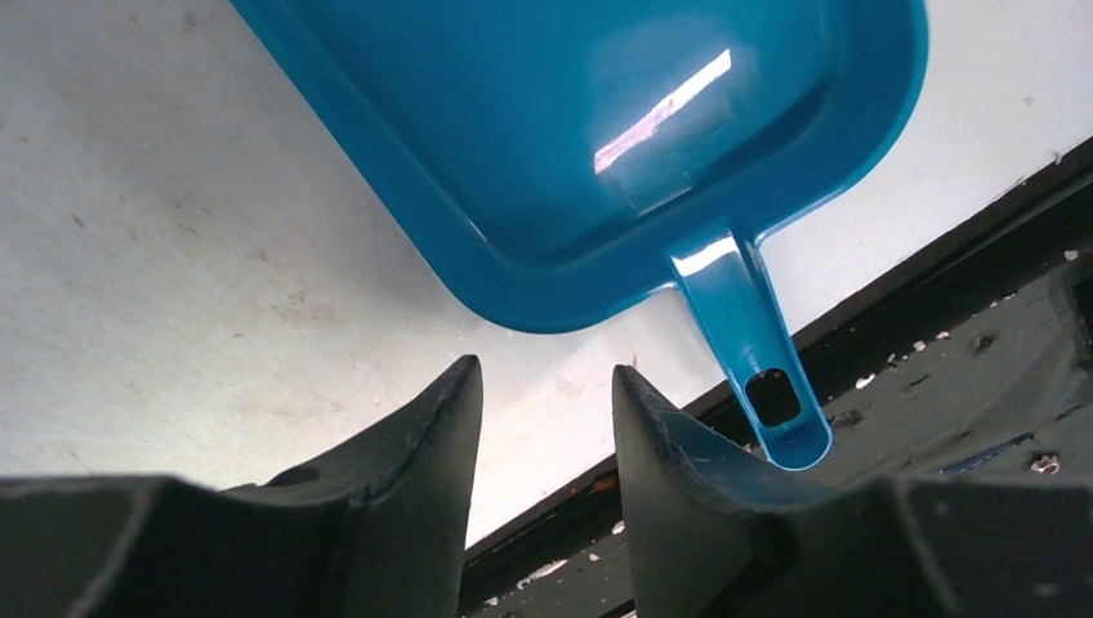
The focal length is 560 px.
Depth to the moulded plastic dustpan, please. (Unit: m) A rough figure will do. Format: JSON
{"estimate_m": 0.14}
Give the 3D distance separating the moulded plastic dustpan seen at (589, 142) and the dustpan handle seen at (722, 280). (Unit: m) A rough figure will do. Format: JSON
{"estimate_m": 0.05}
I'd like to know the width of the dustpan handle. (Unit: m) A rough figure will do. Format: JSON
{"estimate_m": 0.02}
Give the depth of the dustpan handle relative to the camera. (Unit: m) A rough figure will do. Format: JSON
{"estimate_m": 0.14}
